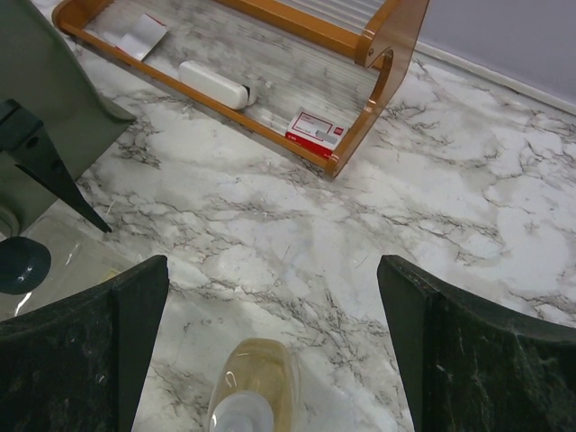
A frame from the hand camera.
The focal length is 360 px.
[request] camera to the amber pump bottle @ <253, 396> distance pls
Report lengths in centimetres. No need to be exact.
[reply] 18 cm
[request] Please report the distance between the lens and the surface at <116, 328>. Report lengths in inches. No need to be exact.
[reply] 4 in
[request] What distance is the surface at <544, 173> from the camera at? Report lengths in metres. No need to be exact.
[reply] 0.41 m
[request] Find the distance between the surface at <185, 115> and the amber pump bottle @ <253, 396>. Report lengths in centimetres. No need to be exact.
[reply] 39 cm
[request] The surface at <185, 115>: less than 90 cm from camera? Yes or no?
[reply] yes
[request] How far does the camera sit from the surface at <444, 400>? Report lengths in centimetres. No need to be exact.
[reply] 9 cm
